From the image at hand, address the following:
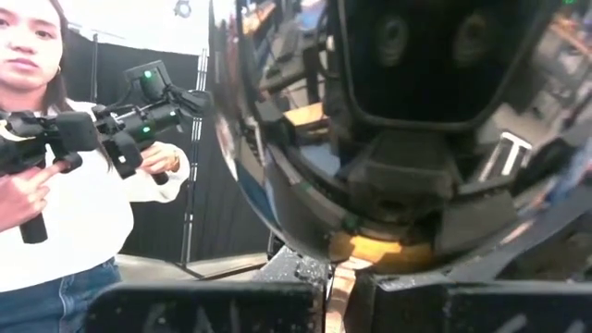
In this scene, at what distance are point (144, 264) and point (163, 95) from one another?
2257 mm

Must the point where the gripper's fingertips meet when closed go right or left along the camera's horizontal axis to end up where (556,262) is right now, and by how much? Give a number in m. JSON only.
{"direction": "right", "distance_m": 0.102}

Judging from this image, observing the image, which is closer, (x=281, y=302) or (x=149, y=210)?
(x=281, y=302)

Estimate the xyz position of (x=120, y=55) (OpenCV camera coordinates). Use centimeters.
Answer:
(-128.8, -82.5, 215.9)

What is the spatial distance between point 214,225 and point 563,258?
2686 mm

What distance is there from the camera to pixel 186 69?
7.411 feet

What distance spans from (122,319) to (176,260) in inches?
107.51

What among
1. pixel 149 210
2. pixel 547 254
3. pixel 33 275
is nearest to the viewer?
pixel 547 254

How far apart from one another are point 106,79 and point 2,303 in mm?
2040

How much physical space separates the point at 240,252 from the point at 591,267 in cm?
298.1

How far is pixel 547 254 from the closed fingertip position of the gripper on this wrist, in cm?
10.0

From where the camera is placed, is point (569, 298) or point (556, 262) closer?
point (569, 298)

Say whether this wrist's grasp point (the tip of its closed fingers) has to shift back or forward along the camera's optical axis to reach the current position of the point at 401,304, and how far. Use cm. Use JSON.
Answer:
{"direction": "back", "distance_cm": 6.2}

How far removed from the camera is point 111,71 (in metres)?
2.150

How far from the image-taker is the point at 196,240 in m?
2.549

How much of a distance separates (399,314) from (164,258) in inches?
107.91

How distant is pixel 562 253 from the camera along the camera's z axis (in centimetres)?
12.5

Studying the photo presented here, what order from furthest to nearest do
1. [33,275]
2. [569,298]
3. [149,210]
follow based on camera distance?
[149,210]
[33,275]
[569,298]

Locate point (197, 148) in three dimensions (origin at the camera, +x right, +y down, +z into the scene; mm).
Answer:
(-803, -164, 2406)

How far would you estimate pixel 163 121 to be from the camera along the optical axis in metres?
0.489

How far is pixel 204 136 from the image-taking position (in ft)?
7.960

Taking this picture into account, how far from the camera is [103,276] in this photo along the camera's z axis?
2.049 ft

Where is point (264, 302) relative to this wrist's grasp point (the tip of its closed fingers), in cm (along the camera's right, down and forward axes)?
(-1.4, -0.3, -7.5)

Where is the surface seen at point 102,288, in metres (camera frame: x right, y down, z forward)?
(-0.408, 0.250, 0.618)

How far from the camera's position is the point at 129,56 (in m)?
2.173

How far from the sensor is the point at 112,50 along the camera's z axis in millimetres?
2145
